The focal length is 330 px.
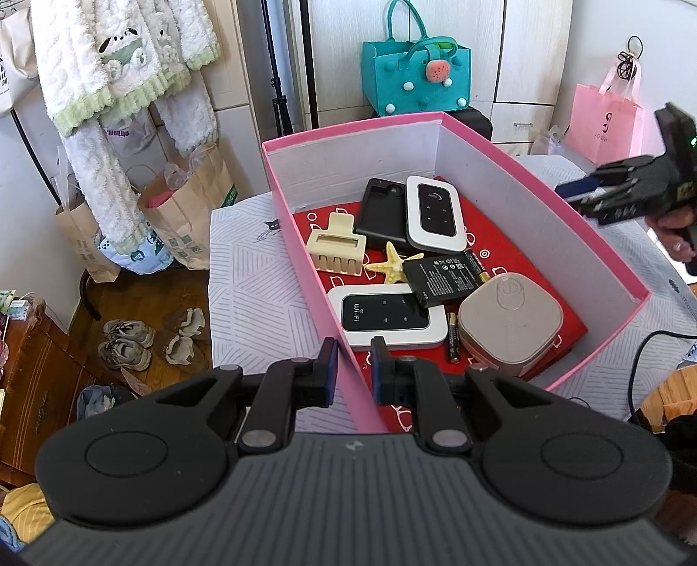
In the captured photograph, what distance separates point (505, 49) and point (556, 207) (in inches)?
41.09

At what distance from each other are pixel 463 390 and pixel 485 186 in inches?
10.78

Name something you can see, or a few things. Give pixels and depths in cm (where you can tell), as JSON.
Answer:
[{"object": "wood floor", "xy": [161, 367], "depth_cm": 92.2}, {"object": "pink cardboard box", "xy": [485, 146], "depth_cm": 28.7}, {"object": "rack", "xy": [28, 151]}]

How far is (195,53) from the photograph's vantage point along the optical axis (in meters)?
0.670

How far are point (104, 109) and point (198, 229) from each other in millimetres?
489

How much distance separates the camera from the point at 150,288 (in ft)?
3.723

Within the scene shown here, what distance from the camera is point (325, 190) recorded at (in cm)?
34.6

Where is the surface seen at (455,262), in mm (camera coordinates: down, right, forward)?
(-4, 93, 285)

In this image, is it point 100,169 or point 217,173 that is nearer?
point 100,169

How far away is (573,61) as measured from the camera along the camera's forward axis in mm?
881

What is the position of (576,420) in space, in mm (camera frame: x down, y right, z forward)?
(34, 49, 53)

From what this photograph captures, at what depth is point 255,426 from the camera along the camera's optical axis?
0.061 meters

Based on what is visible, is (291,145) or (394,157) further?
(394,157)

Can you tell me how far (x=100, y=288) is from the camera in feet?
3.679

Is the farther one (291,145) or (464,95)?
(464,95)

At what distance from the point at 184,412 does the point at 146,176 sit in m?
1.351

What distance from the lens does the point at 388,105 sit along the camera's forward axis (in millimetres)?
814

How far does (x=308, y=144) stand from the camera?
1.001 feet
